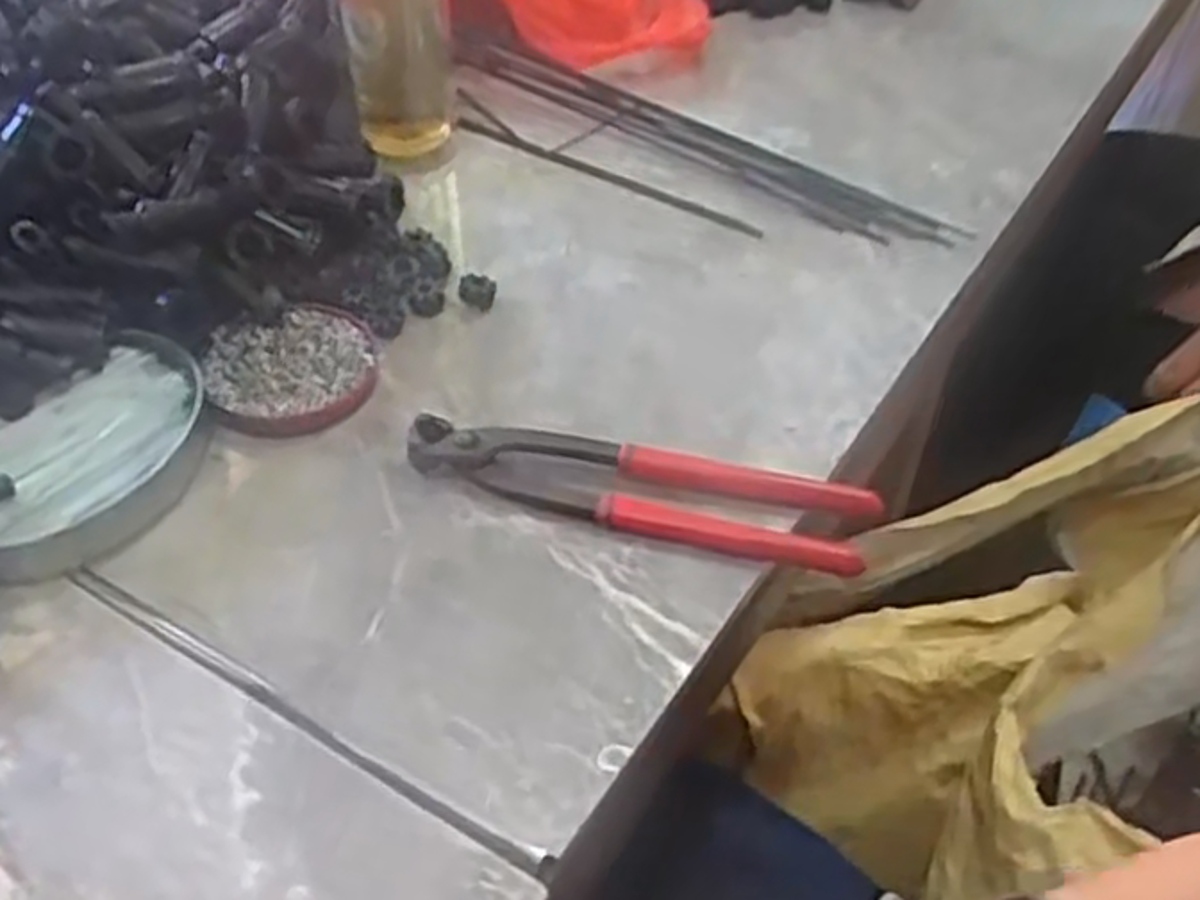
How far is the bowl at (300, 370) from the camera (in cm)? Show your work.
Opposite edges: (200, 368), (378, 368)
True size across the view ≈ 8.4 cm
Size in pixels = 378 − 200 = 178 px
Focal length ≈ 1210 px
Distance from the camera = focal length × true size ÷ size in pixels = 1210 × 8.4 ÷ 178 = 57.1 cm
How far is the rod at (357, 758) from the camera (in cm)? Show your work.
Opposite edges: (70, 575), (552, 874)
True size across the view ≈ 21.3 cm
Size in pixels = √((552 − 70)² + (874 − 575)²) = 567 px
Distance from the camera = focal length × true size ÷ size in pixels = 1210 × 21.3 ÷ 567 = 45.5 cm
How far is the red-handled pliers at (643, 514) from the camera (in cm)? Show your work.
Opposite edges: (413, 420), (879, 514)
True size across the view ≈ 20.7 cm
Size in pixels = √((879 − 413)² + (514 − 420)²) = 475 px
Distance from the camera = focal length × true size ÷ size in pixels = 1210 × 20.7 ÷ 475 = 52.7 cm
